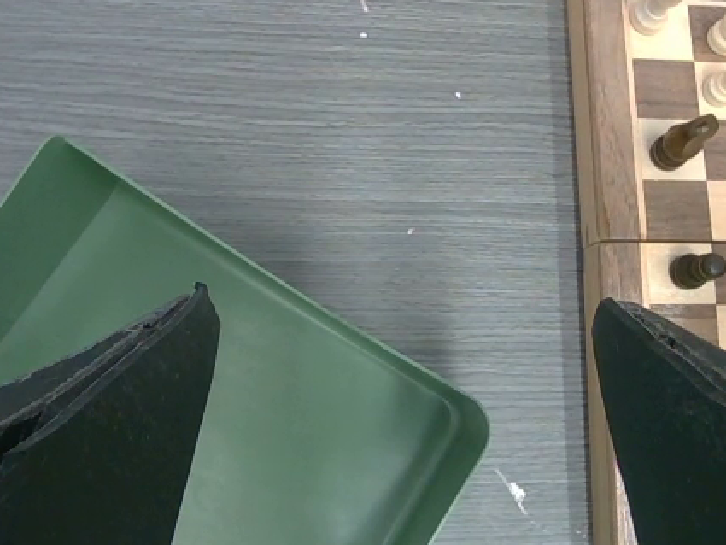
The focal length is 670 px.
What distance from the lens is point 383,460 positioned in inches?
11.77

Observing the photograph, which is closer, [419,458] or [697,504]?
[697,504]

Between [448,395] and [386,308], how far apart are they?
0.05 metres

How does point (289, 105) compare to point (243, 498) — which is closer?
point (243, 498)

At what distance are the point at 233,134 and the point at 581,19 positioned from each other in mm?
176

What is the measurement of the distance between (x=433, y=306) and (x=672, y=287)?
0.11 meters

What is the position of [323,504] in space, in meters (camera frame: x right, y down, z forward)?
(-0.016, 0.099, 0.296)

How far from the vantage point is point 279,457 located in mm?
299

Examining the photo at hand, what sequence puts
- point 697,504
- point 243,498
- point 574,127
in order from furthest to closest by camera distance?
point 574,127
point 243,498
point 697,504

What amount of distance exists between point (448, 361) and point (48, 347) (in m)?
0.17

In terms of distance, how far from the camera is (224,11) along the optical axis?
32.8 centimetres

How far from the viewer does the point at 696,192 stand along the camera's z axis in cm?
28.9

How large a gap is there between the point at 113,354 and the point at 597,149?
246 mm

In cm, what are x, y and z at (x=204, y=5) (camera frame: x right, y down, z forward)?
(-7.8, -13.1, 32.8)

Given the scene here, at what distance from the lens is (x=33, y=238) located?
278 mm

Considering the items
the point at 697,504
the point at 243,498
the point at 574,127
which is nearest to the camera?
the point at 697,504

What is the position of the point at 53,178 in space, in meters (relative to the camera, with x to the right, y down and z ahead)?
(-0.118, -0.036, 0.265)

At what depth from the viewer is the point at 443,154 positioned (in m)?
0.32

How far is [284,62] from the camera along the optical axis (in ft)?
1.06

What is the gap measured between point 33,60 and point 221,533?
23.3 cm

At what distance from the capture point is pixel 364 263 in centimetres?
31.2

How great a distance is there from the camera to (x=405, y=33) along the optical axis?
1.073ft

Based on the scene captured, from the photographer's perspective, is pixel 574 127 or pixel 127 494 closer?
pixel 127 494
